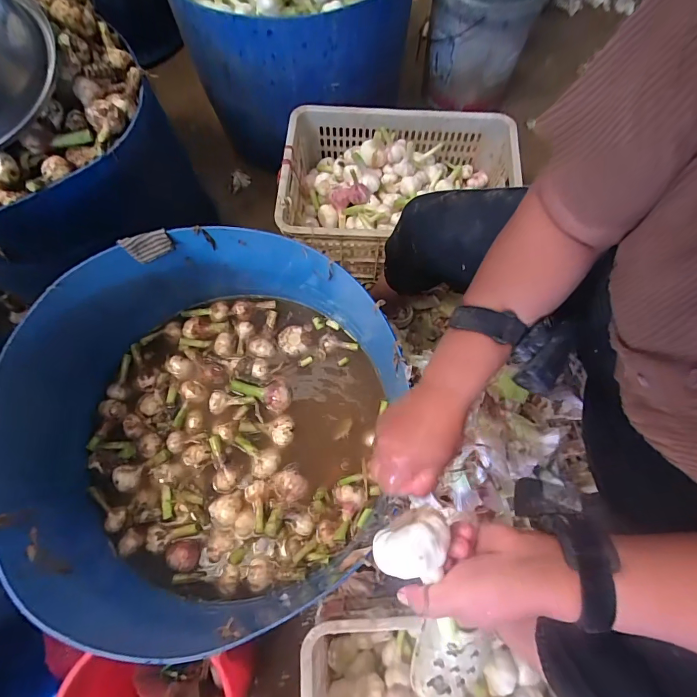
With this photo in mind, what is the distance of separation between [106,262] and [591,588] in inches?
29.43

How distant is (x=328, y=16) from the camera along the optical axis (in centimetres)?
79.2

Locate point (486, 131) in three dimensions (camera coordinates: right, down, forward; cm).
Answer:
(34.1, -53.4, 97.2)

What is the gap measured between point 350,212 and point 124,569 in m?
0.865

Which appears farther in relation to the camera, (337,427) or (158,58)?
(158,58)

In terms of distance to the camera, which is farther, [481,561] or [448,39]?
[448,39]

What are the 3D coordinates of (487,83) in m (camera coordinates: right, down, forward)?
(0.400, -0.762, 1.138)

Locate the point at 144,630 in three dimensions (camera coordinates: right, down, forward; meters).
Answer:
(-0.264, 0.365, 0.511)

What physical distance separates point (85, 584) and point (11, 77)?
782 millimetres

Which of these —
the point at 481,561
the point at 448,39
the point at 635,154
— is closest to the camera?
the point at 635,154

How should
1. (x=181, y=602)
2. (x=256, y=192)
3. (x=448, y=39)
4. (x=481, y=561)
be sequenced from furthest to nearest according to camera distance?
(x=256, y=192) → (x=448, y=39) → (x=181, y=602) → (x=481, y=561)

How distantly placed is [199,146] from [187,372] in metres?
1.038

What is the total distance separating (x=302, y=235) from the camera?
0.861m

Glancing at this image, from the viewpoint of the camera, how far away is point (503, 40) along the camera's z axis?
1021mm

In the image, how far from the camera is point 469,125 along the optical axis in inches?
37.91

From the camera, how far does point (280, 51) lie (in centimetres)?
84.6

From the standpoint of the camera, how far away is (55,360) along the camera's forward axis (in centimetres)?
79.8

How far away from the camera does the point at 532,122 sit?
1.354 m

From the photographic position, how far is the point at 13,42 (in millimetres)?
610

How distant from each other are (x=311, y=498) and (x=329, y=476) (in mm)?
51

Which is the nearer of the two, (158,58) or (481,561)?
(481,561)

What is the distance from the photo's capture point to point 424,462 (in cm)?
35.1

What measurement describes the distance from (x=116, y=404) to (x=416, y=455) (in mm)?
680
